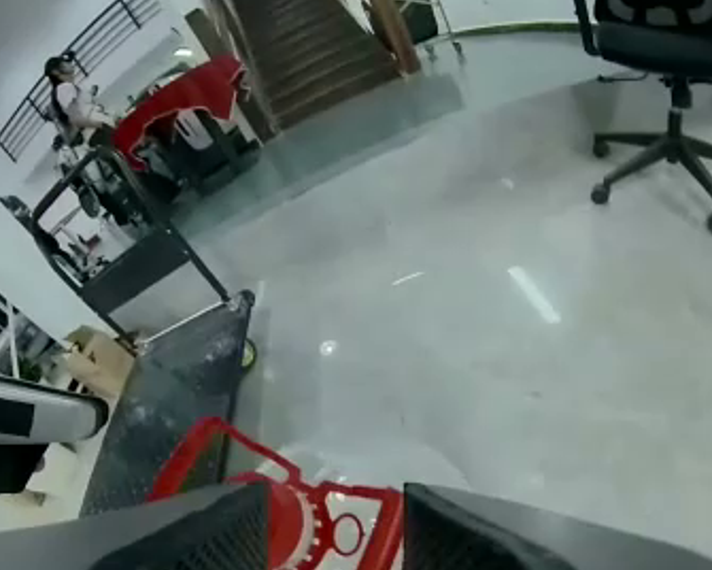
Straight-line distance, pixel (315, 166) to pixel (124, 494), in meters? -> Close to 1.477 m.
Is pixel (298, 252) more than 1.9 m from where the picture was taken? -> no
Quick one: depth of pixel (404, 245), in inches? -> The camera is 46.9 in from pixel (404, 245).
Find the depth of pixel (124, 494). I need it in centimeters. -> That's 64.1 cm.
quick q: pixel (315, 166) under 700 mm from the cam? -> no
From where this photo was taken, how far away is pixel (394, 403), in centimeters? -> Estimated at 73.6 cm.
